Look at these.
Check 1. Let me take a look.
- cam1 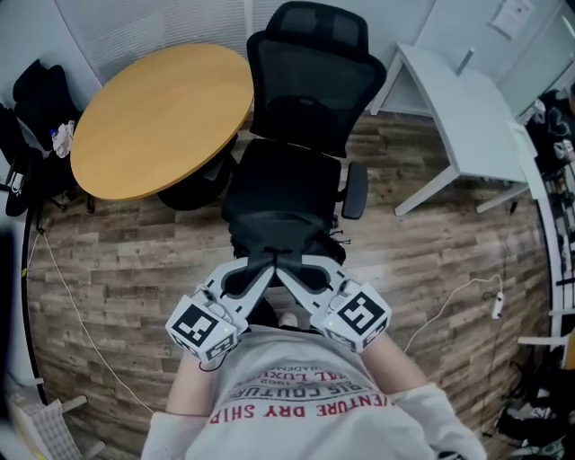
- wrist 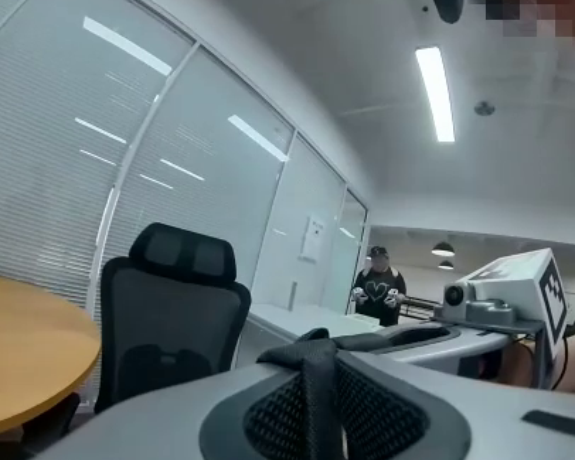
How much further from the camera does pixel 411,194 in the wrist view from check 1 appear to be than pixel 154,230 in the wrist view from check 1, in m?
2.23 meters
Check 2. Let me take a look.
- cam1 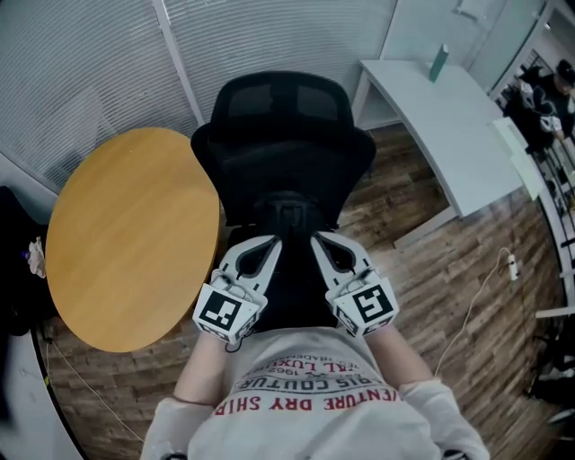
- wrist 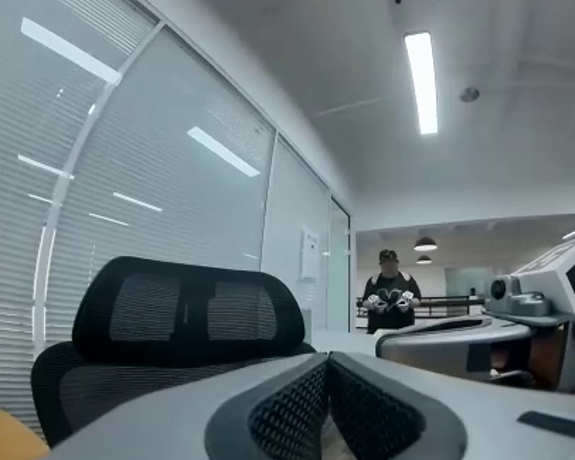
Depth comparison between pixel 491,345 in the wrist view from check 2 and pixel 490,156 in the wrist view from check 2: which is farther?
pixel 490,156 in the wrist view from check 2
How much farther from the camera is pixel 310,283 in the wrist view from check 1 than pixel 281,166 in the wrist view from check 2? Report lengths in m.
0.56 meters
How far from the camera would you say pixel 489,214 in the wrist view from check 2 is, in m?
2.11 meters
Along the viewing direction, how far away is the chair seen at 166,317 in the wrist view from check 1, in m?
0.65 meters
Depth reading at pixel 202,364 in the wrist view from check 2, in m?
0.32 meters
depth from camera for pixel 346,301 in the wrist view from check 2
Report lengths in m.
2.66 meters
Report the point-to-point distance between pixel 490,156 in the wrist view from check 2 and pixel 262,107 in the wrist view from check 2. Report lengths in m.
3.13 meters
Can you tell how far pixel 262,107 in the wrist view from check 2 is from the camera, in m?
1.49 meters
